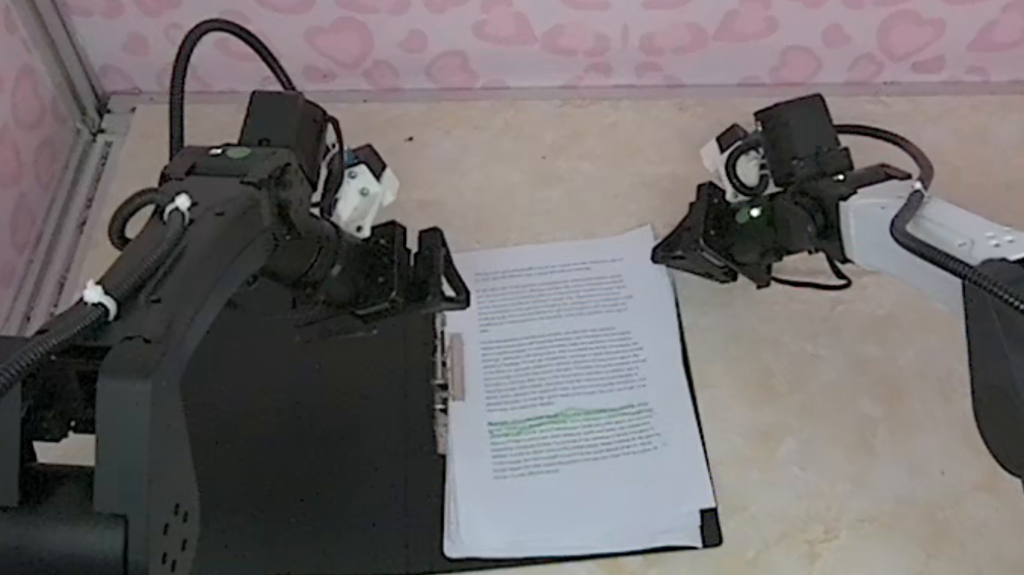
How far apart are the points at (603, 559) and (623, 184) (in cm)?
40.3
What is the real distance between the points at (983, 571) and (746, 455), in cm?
20.5
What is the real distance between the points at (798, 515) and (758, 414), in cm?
9.5
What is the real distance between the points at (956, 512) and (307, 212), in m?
0.581
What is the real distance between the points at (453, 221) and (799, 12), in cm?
42.3
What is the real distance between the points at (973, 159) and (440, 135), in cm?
56.6
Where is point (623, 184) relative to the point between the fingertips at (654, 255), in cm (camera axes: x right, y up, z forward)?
-2.6, 6.8, 8.7
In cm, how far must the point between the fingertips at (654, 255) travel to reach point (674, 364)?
11.6
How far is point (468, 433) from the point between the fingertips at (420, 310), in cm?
11.9
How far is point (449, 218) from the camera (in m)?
1.125
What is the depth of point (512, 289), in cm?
106.4
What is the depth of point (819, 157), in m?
0.920
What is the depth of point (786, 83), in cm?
126.4
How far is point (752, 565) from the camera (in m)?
0.900
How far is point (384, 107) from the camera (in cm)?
123.0
